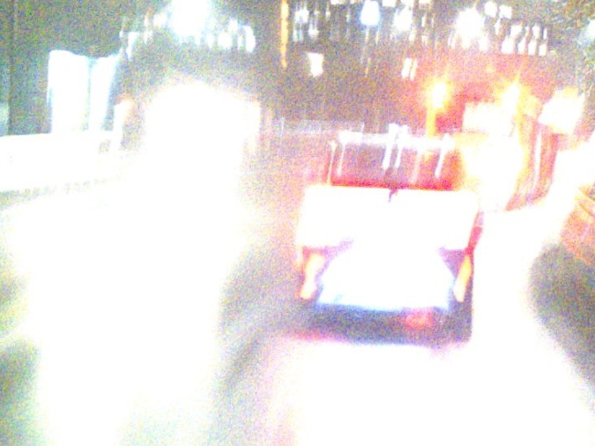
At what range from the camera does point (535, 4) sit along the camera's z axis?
2127cm

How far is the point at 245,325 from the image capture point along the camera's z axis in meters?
12.4

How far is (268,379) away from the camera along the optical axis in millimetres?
9710

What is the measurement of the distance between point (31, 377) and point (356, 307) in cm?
385

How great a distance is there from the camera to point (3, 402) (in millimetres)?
8358

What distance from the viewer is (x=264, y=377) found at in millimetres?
9658

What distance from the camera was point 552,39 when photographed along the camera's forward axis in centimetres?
2130

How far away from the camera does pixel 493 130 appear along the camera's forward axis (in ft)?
120

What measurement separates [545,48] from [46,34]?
3266 cm

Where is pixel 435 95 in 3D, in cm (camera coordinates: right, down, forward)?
(360, -318, 3703)

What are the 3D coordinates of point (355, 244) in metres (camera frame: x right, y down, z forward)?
(0.51, 0.18, 12.49)

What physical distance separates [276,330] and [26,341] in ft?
7.32

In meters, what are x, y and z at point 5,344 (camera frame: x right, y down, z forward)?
(-2.20, 0.87, 10.80)

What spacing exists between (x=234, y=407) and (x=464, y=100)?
93.8ft

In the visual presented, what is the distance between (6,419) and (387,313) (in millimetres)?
5156

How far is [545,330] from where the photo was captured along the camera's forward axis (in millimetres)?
12482

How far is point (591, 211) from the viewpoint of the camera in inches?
732
